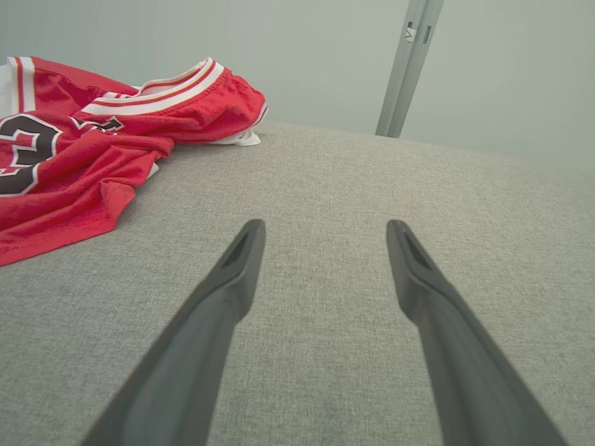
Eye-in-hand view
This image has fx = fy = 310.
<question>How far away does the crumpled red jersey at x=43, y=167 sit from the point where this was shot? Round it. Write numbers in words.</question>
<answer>nine inches</answer>
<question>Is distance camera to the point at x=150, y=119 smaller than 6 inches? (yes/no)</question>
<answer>no</answer>
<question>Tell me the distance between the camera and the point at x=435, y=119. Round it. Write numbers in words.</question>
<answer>twenty-nine inches</answer>
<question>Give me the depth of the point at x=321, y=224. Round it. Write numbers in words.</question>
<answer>ten inches</answer>
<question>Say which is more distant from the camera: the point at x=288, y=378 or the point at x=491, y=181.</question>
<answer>the point at x=491, y=181</answer>
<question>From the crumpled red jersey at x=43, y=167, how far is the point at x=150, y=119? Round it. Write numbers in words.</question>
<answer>four inches</answer>
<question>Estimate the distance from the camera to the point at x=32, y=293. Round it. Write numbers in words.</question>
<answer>eight inches</answer>
